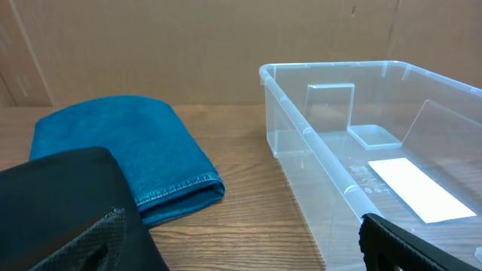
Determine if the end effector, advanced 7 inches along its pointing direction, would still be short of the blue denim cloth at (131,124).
yes
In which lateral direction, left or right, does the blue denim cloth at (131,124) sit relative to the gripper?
left
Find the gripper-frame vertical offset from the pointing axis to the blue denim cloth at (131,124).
down 3.5 inches
